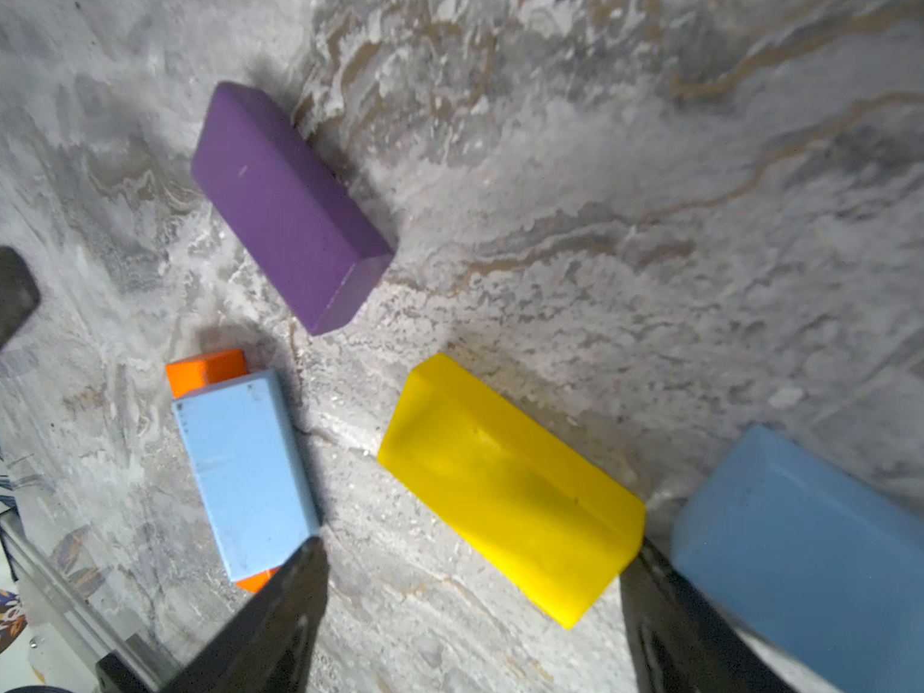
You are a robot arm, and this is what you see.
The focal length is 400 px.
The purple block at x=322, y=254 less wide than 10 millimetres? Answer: no
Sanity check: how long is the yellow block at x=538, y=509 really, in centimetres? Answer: about 5.8 centimetres
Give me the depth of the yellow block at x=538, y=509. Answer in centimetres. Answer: about 8.5 centimetres
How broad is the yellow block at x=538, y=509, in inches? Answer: about 1.2 inches
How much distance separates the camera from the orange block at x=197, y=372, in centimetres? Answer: about 13.9 centimetres
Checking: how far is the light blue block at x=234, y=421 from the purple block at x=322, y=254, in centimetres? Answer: about 6.8 centimetres
